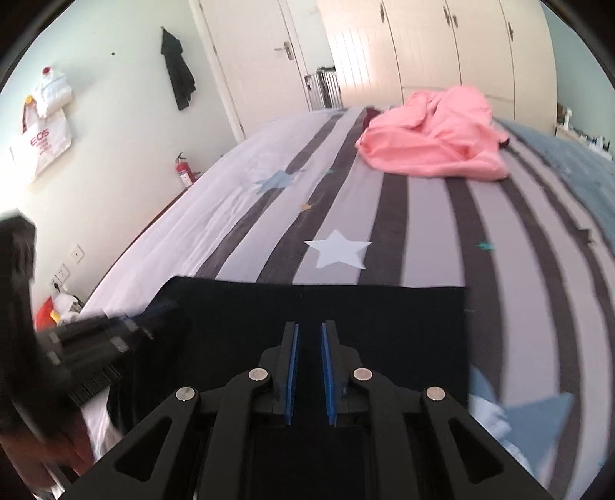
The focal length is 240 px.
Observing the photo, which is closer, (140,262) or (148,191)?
(140,262)

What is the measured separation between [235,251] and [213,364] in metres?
0.16

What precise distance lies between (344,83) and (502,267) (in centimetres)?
162.7

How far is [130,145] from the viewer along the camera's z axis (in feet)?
4.14

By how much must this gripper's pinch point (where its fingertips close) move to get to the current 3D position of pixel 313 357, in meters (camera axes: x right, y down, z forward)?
(0.003, 0.031, 0.034)

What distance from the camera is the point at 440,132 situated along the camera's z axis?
32.9 centimetres

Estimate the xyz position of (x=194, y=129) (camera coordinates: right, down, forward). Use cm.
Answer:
(-106.8, -127.7, 179.5)

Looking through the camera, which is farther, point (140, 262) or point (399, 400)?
point (140, 262)

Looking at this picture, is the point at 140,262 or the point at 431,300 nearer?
the point at 431,300

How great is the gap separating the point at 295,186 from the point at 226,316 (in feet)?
0.87

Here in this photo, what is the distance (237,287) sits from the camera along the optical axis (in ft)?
0.76

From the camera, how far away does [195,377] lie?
0.540 feet

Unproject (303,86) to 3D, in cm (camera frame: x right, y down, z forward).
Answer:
(-4.3, -168.0, 178.0)

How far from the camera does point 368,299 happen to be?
192 mm

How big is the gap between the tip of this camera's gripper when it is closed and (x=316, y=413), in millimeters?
62

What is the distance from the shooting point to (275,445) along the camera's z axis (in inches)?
4.80

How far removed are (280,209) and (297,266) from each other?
132 millimetres

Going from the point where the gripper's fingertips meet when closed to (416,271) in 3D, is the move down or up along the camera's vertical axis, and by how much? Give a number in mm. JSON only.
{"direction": "up", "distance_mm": 30}

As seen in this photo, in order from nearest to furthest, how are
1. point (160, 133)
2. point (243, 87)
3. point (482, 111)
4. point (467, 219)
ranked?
point (467, 219)
point (482, 111)
point (160, 133)
point (243, 87)

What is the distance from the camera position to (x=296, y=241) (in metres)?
0.28

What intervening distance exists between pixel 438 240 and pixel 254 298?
0.659 ft

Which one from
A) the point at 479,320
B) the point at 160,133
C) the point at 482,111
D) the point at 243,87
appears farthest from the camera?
the point at 243,87

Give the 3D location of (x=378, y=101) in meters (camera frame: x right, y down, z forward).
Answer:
(0.474, -1.090, 1.267)

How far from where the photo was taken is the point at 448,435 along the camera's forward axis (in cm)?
4.4

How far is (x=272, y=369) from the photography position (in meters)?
0.08

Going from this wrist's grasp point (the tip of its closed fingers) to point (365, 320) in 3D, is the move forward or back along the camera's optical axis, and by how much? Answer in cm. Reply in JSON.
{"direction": "forward", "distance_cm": 4.8}

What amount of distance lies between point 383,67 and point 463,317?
1.62m
